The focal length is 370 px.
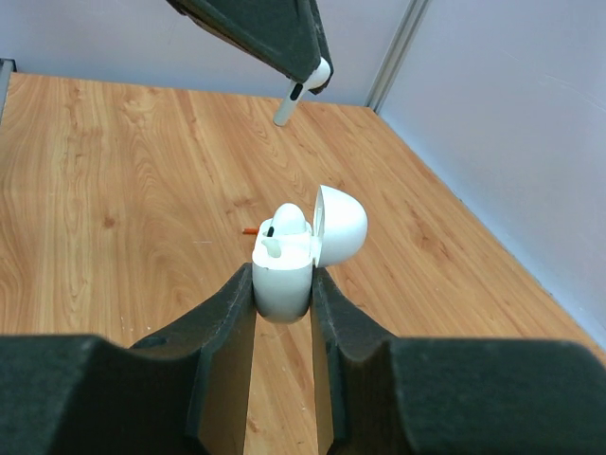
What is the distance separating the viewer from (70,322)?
0.321m

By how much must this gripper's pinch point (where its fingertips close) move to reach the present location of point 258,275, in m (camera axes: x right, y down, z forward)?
(-0.007, -0.003, -0.030)

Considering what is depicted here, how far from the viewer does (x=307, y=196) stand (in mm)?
560

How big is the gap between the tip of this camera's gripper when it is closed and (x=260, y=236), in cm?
2.3

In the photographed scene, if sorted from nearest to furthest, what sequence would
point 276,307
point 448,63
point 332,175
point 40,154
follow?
point 276,307
point 40,154
point 332,175
point 448,63

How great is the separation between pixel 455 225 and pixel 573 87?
0.864ft

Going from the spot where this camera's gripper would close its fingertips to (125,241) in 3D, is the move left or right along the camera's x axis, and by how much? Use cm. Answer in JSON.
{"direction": "left", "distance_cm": 18.5}

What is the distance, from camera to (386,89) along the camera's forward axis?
88.5 cm

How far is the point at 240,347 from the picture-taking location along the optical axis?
0.100 metres

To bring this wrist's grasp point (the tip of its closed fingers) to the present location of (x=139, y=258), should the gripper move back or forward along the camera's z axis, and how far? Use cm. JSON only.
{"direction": "forward", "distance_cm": 24.2}

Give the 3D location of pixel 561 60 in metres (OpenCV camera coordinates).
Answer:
(0.398, -0.252, 0.556)

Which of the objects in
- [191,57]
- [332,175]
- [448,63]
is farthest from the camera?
[448,63]

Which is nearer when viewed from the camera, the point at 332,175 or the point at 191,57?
the point at 332,175

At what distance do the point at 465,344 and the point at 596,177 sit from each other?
0.649 meters

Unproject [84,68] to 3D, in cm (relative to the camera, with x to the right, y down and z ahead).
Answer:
(-37.2, -26.9, 62.8)

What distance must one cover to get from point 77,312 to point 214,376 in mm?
323

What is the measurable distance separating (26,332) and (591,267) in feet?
2.301

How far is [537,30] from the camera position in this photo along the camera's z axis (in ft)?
1.911

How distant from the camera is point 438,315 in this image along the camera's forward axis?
0.463 meters

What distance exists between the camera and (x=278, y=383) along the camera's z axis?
0.338m

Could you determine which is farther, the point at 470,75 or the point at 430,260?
the point at 470,75

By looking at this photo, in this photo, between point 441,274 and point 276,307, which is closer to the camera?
point 276,307

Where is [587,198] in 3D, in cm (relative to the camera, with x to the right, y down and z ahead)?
(42.5, -3.9, 53.9)

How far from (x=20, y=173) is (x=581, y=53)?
77.0 centimetres

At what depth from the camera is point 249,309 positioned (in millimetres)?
116

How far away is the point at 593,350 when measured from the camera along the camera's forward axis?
0.500 m

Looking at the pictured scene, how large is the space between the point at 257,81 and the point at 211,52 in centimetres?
11.1
